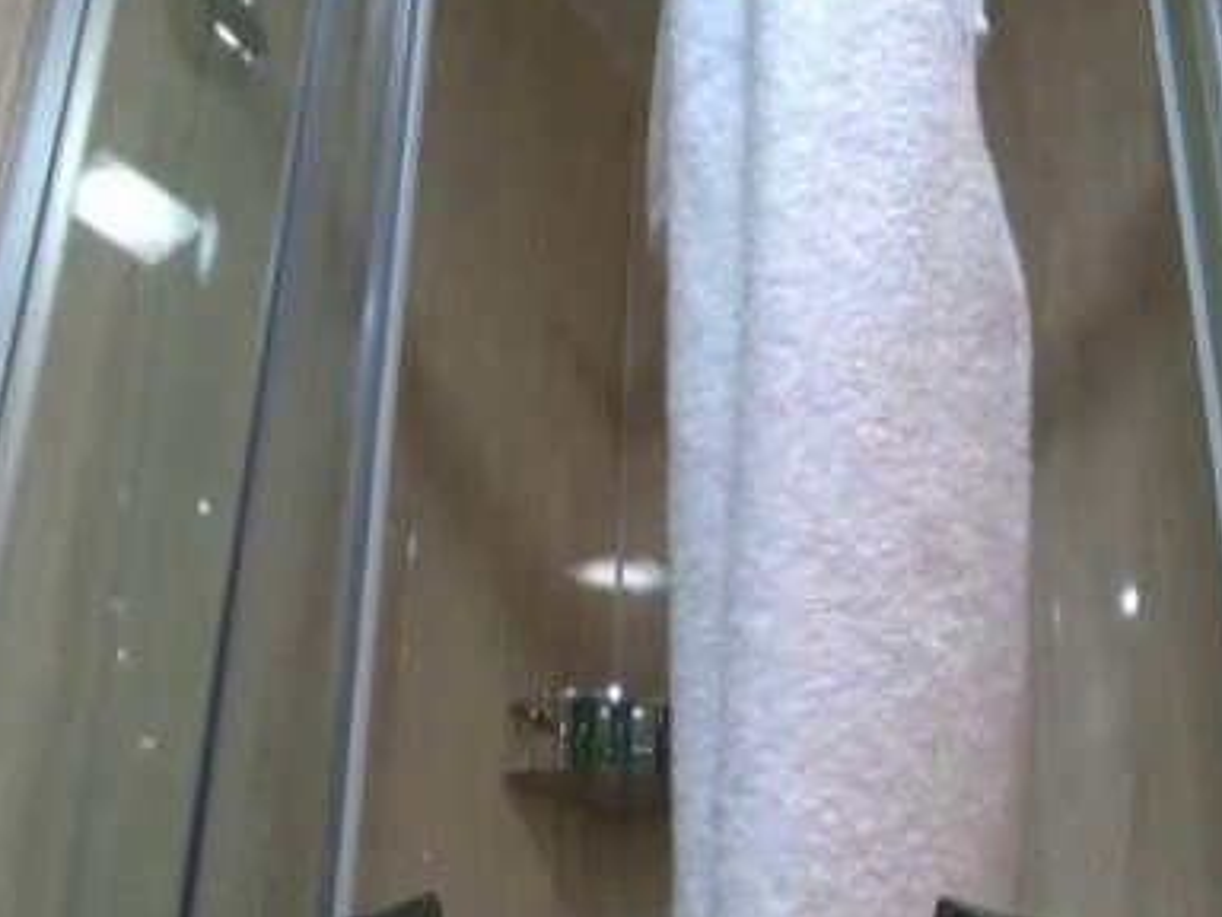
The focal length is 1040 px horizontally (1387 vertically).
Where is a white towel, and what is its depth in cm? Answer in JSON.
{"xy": [851, 329], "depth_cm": 33.4}
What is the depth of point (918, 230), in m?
0.348
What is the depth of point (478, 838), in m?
1.198
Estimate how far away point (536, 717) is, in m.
1.295
